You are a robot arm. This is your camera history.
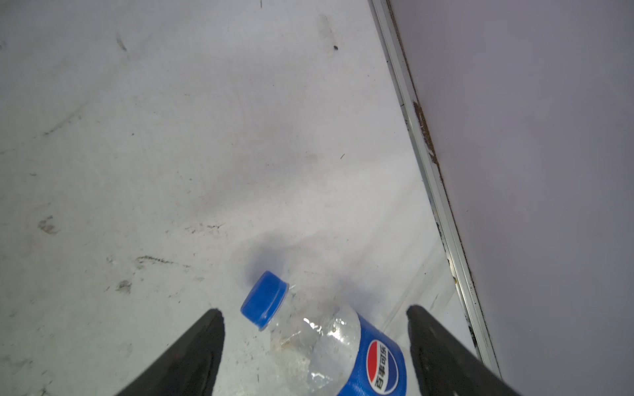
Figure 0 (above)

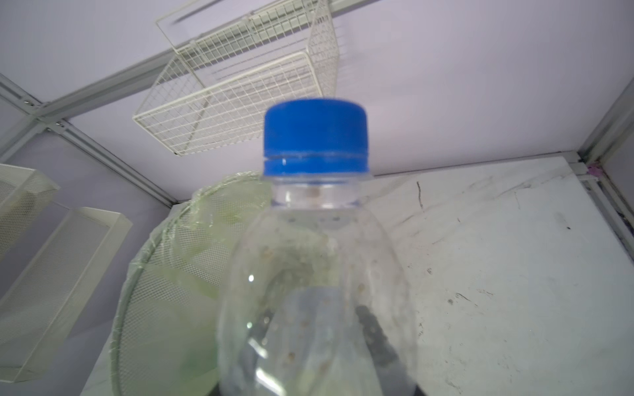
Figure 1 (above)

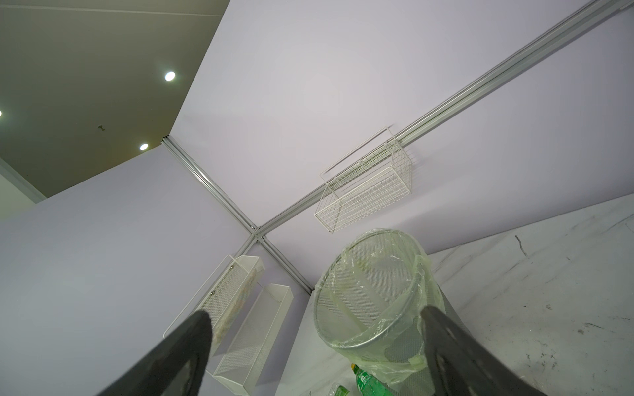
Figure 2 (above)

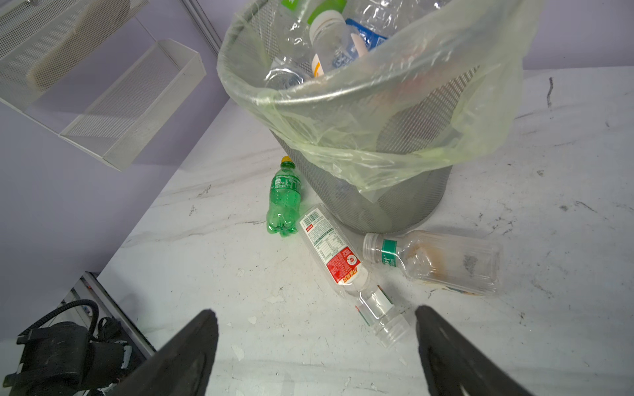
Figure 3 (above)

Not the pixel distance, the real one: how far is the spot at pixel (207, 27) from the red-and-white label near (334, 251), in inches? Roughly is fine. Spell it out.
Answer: thirty-one inches
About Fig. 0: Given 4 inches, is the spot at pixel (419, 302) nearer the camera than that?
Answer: no
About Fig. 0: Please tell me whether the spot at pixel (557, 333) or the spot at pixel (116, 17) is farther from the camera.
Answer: the spot at pixel (557, 333)
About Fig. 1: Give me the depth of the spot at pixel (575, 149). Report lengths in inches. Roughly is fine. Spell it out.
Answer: eighteen inches
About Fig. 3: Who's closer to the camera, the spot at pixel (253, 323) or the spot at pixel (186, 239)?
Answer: the spot at pixel (253, 323)
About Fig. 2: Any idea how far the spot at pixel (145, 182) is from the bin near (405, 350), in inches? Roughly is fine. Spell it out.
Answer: thirty-eight inches
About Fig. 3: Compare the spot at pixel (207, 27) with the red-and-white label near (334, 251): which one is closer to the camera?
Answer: the red-and-white label near (334, 251)
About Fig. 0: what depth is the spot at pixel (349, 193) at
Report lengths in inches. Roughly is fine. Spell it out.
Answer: eight inches
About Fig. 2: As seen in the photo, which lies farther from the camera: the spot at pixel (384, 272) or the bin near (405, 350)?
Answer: the spot at pixel (384, 272)
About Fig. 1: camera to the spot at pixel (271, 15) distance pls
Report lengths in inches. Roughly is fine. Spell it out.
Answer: thirteen inches
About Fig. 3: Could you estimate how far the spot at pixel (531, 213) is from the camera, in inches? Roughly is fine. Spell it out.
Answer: twelve inches
